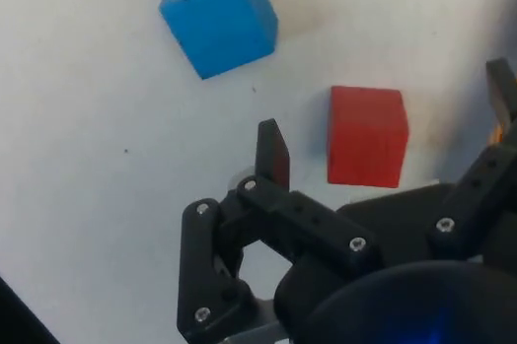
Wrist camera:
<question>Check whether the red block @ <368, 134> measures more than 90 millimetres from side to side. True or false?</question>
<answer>false</answer>
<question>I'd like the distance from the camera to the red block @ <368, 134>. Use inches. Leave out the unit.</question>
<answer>14.9</answer>
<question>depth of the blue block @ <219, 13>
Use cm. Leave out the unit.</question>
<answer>33.4</answer>
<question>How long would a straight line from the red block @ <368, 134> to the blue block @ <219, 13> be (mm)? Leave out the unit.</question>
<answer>118</answer>
